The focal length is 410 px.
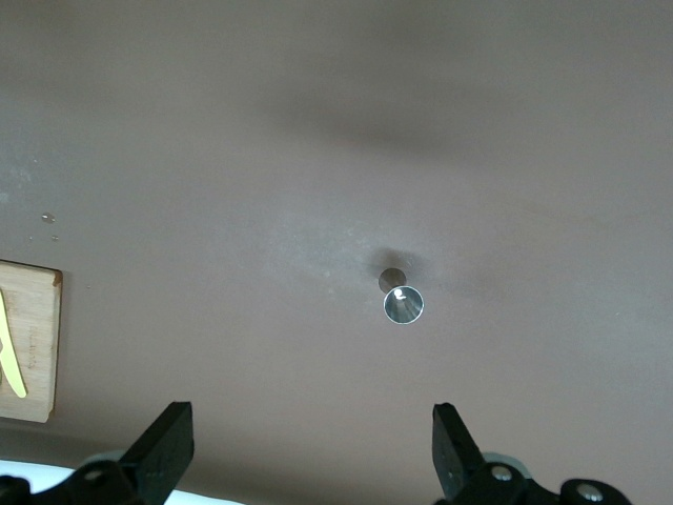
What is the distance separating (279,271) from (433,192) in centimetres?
25.0

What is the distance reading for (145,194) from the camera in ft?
1.890

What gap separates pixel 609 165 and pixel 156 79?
25.14 inches

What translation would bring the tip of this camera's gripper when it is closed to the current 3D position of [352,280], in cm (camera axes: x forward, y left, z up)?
(43.5, -2.9, 2.8)

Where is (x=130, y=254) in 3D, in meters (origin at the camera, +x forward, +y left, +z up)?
(0.591, 0.305, 0.004)

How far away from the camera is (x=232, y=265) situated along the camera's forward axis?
59.5 centimetres

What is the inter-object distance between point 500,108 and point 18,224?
0.701 metres

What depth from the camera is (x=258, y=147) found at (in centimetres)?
56.6

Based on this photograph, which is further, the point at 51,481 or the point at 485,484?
the point at 51,481

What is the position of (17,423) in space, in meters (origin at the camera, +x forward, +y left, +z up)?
(0.637, 0.508, -0.262)

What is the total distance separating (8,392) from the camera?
60.7cm

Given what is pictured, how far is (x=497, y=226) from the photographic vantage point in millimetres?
585

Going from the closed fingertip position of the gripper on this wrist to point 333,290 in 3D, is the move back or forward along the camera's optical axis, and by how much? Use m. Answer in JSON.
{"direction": "forward", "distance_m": 0.438}

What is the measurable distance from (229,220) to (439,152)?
311 millimetres

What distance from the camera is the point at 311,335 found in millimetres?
614

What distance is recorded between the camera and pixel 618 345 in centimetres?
61.6

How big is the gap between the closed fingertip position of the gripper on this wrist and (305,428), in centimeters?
52.4

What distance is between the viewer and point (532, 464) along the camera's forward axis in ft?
2.146

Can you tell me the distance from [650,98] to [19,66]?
85.5 centimetres

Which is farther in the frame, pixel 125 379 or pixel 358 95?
pixel 125 379

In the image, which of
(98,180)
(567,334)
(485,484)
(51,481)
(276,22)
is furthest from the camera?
(51,481)

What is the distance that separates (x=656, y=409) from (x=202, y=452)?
0.722 m

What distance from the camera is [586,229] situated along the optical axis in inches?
23.03

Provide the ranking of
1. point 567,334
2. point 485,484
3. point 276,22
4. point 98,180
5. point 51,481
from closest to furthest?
point 485,484, point 276,22, point 98,180, point 567,334, point 51,481

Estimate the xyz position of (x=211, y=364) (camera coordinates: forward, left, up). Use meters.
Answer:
(0.622, 0.196, -0.165)

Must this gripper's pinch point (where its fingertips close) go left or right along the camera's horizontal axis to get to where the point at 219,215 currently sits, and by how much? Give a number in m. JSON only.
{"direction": "left", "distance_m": 0.162}
